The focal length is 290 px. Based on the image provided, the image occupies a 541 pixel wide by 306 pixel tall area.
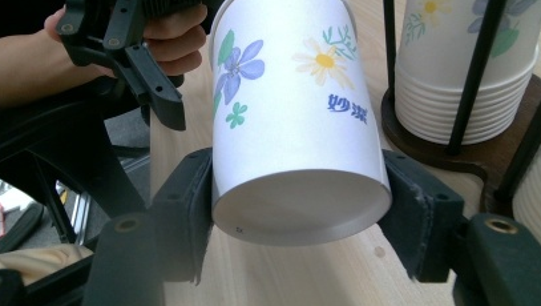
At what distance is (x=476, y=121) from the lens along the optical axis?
170 mm

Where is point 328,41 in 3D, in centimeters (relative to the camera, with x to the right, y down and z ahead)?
(1.6, -3.0, 7.8)

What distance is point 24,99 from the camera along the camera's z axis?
0.326 m

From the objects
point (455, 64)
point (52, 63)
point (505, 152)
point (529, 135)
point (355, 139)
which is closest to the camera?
point (355, 139)

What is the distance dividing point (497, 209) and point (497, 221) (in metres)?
0.119

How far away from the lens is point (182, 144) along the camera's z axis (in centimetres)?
29.4

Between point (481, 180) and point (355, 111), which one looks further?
point (481, 180)

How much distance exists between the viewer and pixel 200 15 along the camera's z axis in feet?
0.623

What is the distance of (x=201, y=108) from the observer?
12.85 inches

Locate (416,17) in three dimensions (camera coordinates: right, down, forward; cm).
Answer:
(7.7, -7.1, 15.1)

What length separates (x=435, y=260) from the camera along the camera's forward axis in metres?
0.071

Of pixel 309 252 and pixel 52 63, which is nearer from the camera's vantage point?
pixel 309 252

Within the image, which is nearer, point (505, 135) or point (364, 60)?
point (505, 135)

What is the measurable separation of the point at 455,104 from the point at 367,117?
0.121 meters

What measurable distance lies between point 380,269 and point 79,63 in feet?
0.649

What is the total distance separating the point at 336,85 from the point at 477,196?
0.509 ft

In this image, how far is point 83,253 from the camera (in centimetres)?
32.0

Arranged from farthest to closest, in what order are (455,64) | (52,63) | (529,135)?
(52,63) → (455,64) → (529,135)

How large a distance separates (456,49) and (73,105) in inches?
14.49

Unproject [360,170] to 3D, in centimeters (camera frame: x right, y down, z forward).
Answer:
(2.0, 0.4, 6.5)

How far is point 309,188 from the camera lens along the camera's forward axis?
0.223 ft

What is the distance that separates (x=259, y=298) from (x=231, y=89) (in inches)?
5.72

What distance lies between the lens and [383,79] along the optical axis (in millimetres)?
266
